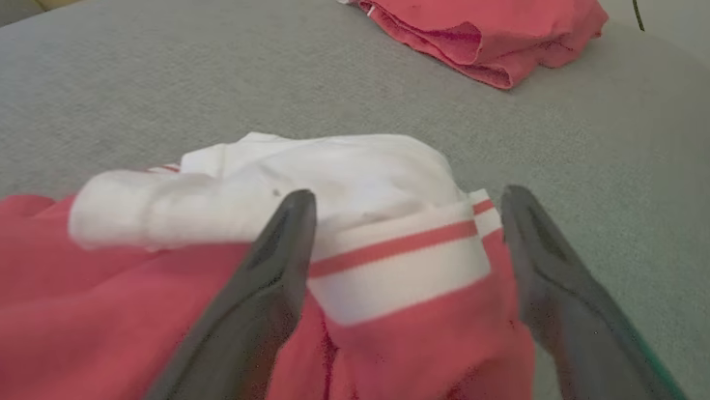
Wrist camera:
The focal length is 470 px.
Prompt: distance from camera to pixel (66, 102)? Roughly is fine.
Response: 26 cm

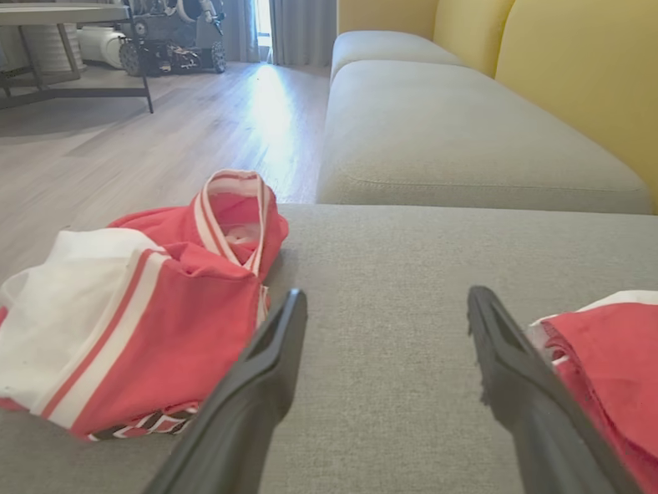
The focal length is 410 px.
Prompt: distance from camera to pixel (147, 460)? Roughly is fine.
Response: 21 cm

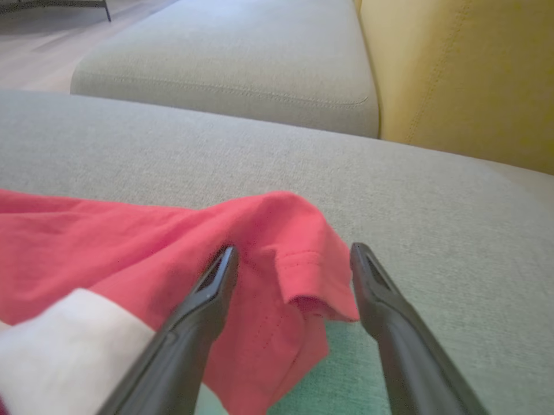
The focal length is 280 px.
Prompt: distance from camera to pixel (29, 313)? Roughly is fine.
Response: 12 cm

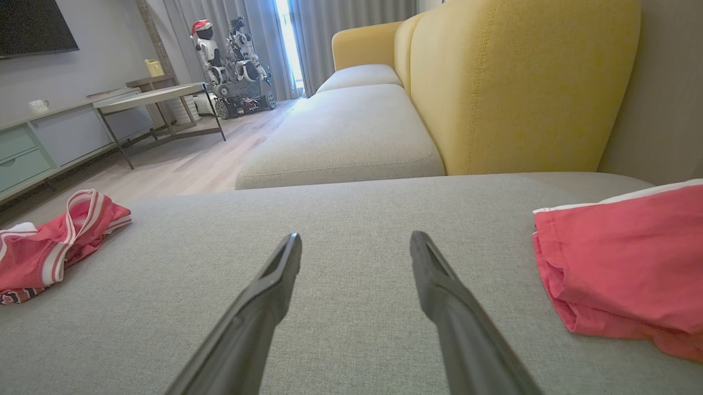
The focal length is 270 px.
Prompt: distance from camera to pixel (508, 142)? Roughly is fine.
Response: 54 cm

